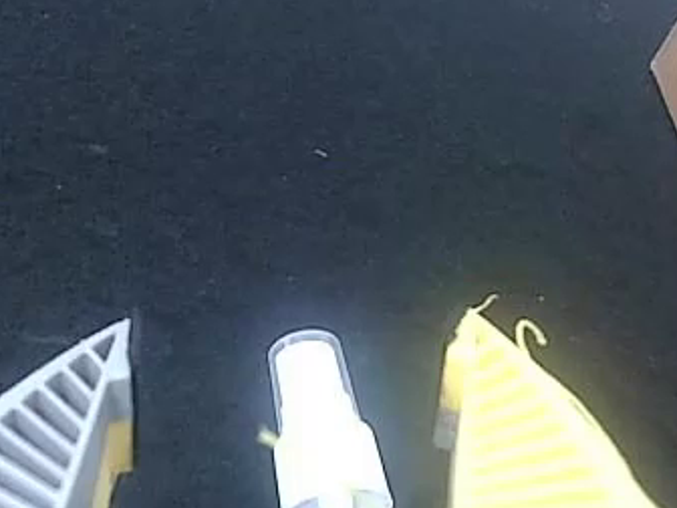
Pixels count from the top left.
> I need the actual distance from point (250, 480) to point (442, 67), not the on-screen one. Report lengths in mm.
178
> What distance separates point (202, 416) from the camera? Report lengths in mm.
215
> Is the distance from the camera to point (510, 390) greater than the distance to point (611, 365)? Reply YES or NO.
NO
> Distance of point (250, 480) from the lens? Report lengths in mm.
209
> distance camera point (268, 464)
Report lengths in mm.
213
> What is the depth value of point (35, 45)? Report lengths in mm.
281
